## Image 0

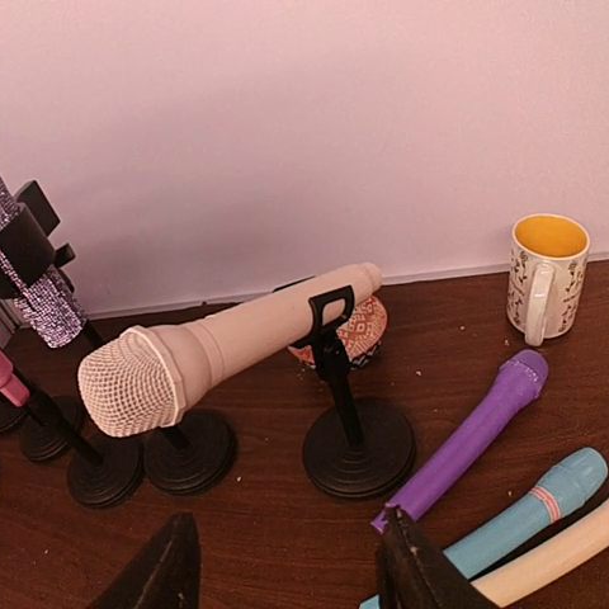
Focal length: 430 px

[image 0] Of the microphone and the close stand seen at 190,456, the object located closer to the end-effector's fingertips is the microphone.
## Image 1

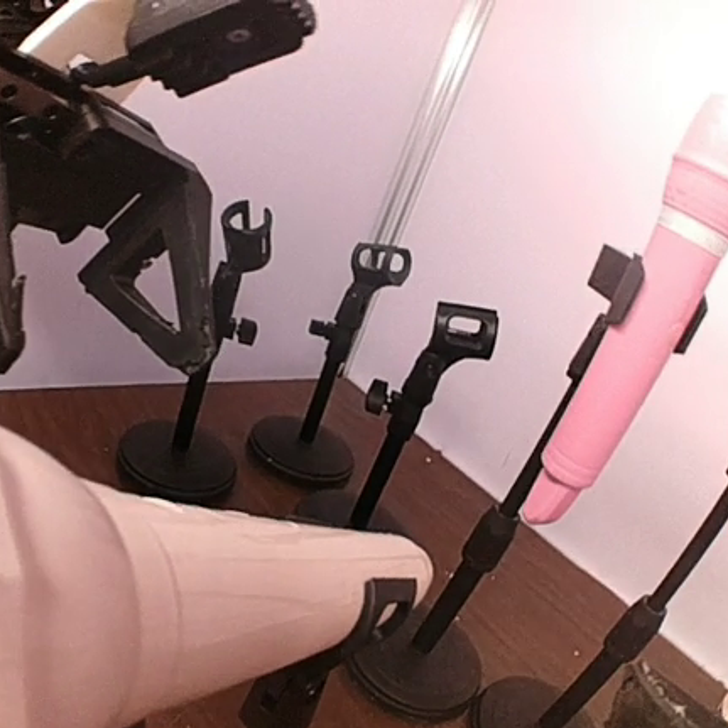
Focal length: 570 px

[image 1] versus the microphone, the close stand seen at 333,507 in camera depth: farther
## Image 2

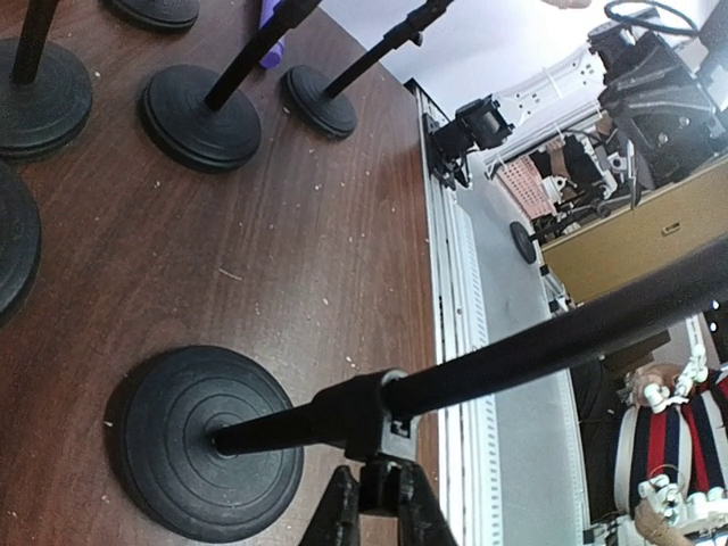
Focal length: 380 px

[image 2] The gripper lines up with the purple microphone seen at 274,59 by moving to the left.
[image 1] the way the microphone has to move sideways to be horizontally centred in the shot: left.
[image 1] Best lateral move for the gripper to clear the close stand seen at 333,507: right.
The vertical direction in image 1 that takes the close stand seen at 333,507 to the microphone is up.
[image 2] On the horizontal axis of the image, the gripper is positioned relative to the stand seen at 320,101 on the right.
